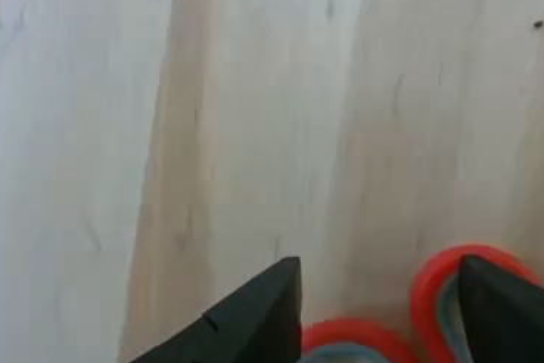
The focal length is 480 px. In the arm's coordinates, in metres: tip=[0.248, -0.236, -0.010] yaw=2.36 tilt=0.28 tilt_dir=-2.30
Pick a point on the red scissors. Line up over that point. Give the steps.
Red scissors: at (432, 348)
Where the gripper would land: (382, 265)
Offset right in the picture ≈ 0.012 m
Offset up in the picture ≈ -0.019 m
Picture right, in the arm's axes = (cos(yaw), sin(yaw)) = (cos(2.36), sin(2.36)) = (-0.710, 0.704)
Picture up, in the arm's axes = (-sin(yaw), cos(yaw)) = (-0.704, -0.710)
Move = offset right * picture right + offset up * picture up = 0.012 * (-0.710, 0.704) + (-0.019) * (-0.704, -0.710) = (0.005, 0.022) m
Target = tip + move = (0.248, -0.236) + (0.005, 0.022) = (0.253, -0.214) m
Distance to move = sqrt(0.005^2 + 0.022^2) = 0.023 m
Already lined up (within 0.02 m)? 0.023 >= 0.02, so no
